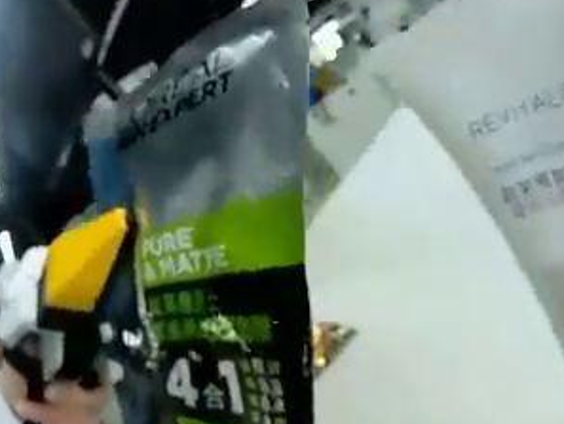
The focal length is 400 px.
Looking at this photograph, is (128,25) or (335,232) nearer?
(335,232)

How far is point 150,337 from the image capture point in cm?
12.7

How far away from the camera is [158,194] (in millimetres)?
129

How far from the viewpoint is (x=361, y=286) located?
1.343ft

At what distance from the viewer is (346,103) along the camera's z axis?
110.49 inches

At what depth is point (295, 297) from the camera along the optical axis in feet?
0.315

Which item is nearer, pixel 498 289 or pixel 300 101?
pixel 300 101

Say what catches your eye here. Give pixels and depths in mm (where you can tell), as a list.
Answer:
- standing tube (534,128): 74 mm
- sachet (221,278)

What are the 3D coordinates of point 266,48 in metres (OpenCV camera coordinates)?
(-0.004, -0.047, 0.109)

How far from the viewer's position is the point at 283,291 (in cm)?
9.8

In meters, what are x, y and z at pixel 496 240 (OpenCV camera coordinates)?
(0.181, 0.018, 0.305)

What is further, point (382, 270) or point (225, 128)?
point (382, 270)

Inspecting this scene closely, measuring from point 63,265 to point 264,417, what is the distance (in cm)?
9.6

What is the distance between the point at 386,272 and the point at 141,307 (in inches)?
12.18

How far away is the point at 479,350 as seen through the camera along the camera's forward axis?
0.225 m

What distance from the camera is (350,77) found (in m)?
2.729

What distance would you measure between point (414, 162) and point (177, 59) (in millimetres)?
515

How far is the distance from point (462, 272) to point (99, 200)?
0.903 ft
